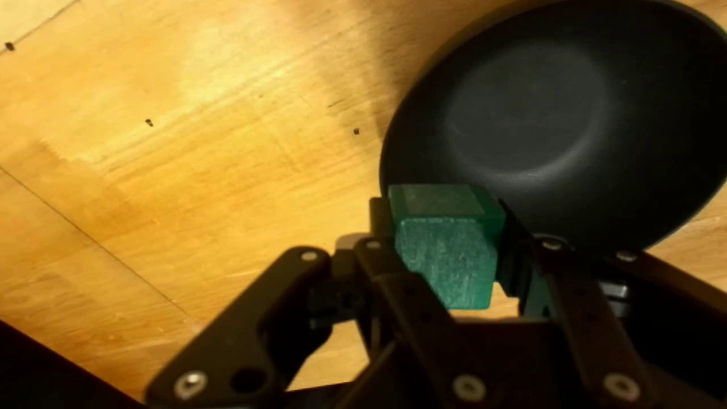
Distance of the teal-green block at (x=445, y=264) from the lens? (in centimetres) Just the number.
14.8
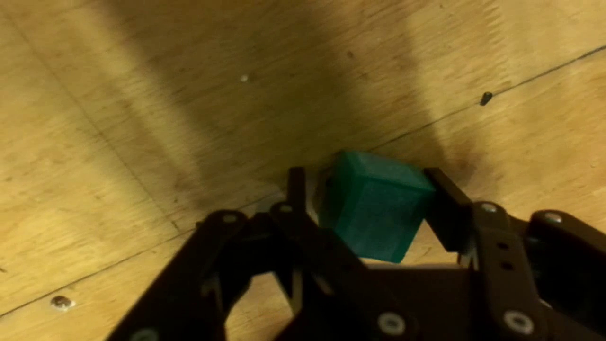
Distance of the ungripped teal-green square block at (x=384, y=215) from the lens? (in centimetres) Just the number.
14.2
